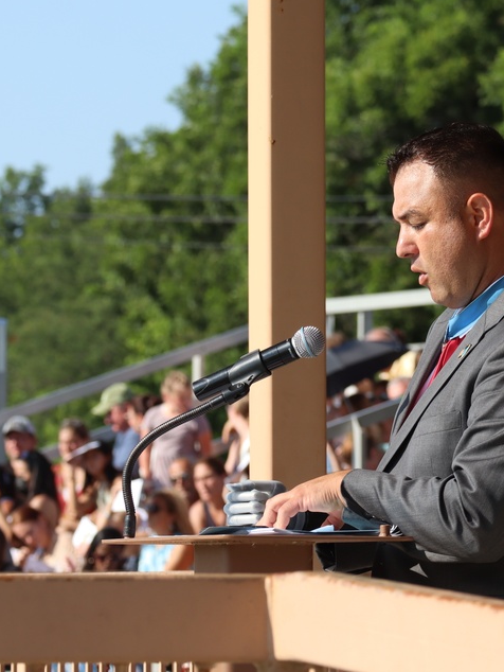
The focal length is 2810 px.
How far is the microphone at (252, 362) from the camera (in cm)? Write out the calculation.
Edge pixels: (197, 399), (323, 336)
Real size across the line of sight ≈ 25.2 cm
Apparent size = sqrt((323 - 197)^2 + (399 - 336)^2) = 141 px
Depth = focal length * real size / apparent size = 2810 * 25.2 / 141 = 502.2 cm
